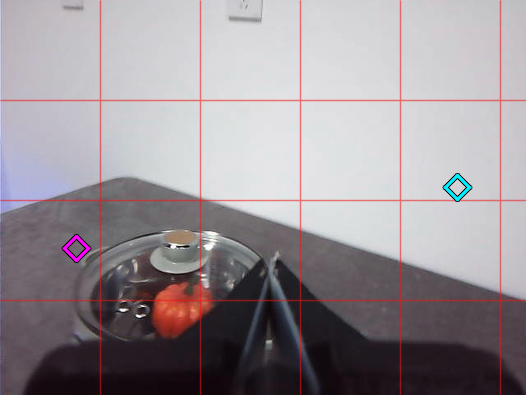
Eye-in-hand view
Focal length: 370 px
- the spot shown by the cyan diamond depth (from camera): 74.1 cm
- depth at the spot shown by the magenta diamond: 75.3 cm
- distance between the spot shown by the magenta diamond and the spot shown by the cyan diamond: 77.5 cm
